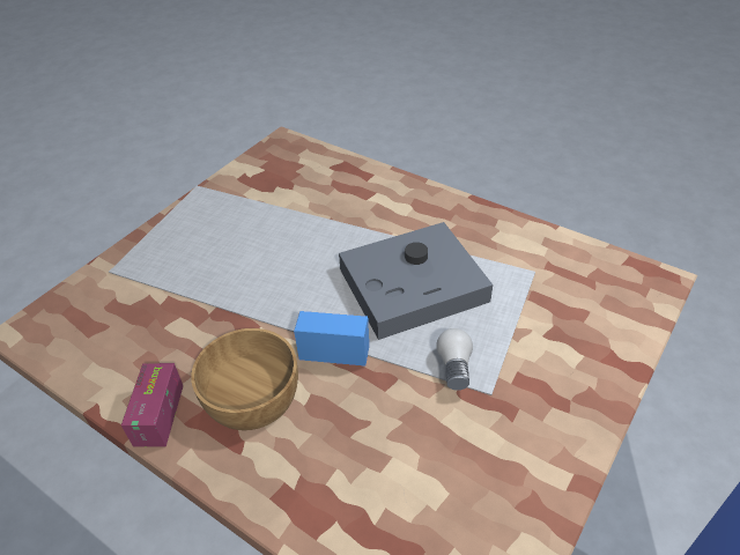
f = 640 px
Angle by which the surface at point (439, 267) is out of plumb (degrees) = 90
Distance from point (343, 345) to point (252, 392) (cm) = 12
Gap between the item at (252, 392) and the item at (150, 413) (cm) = 2
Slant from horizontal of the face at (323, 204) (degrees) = 0
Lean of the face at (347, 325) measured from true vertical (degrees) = 90
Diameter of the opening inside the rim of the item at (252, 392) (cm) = 11
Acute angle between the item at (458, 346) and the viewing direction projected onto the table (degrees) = 3
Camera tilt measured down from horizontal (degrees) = 44
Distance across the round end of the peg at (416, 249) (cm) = 3
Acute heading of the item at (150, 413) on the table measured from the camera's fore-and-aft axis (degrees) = 3
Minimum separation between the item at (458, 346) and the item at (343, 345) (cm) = 8
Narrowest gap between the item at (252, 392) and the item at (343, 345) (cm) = 1
